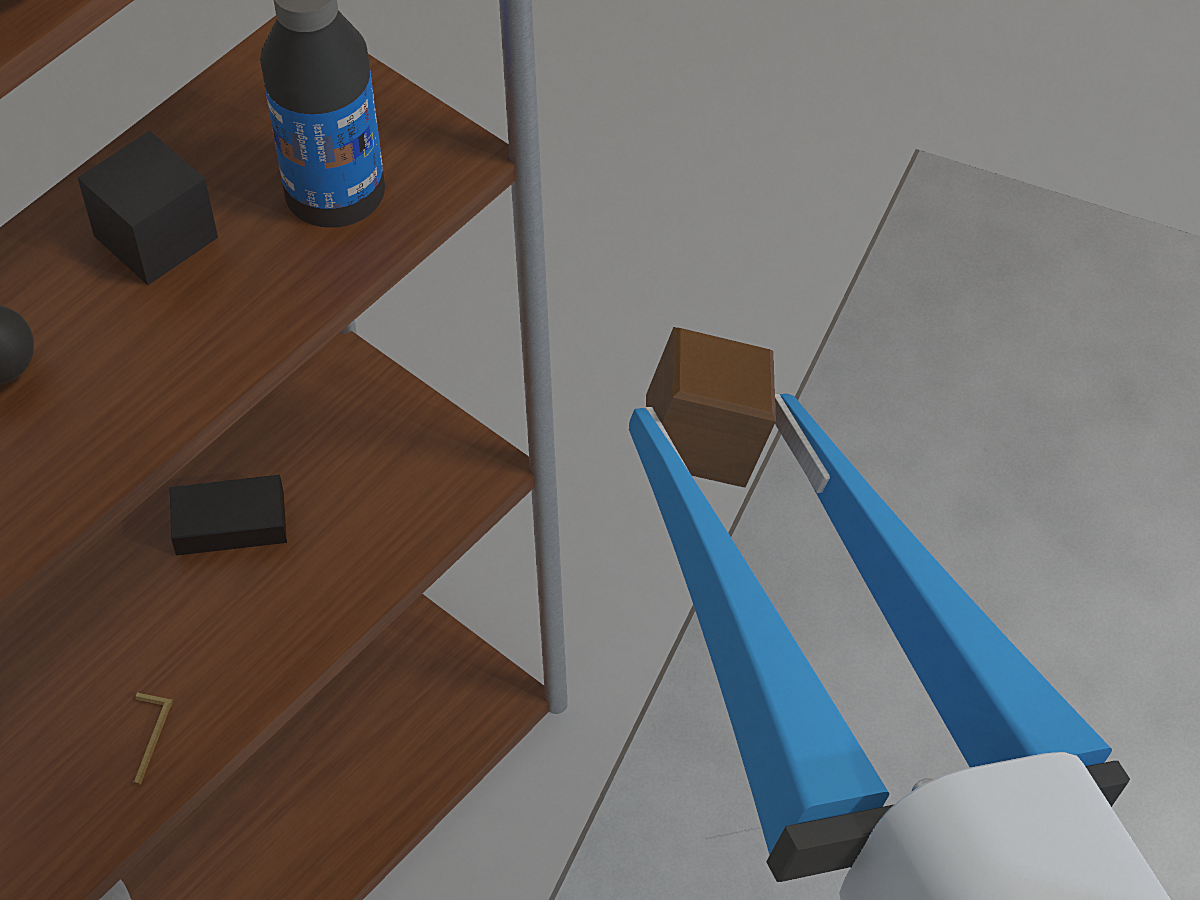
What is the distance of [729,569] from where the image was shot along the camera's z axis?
532mm

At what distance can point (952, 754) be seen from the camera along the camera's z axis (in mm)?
715

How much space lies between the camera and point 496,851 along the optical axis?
1.705 metres

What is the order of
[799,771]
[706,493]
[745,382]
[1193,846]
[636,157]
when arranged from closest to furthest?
[799,771], [745,382], [1193,846], [706,493], [636,157]

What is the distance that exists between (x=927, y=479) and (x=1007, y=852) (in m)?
0.307

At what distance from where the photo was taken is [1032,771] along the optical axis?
490 millimetres

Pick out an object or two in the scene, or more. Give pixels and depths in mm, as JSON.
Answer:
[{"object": "block", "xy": [715, 403], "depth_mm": 564}]

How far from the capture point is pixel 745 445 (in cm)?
57.2

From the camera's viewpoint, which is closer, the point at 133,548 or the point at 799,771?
the point at 799,771

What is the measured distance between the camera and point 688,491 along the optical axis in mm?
549

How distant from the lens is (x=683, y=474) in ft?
1.815

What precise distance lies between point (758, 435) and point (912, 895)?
13.1cm

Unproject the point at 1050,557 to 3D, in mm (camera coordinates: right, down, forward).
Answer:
(140, 33, 754)

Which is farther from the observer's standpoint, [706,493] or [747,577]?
[706,493]

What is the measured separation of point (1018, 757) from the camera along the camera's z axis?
518 mm

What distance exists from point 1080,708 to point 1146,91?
1482mm

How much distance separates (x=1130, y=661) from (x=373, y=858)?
1.030 meters

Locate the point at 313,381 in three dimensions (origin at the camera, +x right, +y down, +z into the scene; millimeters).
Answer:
(-184, -44, 1566)
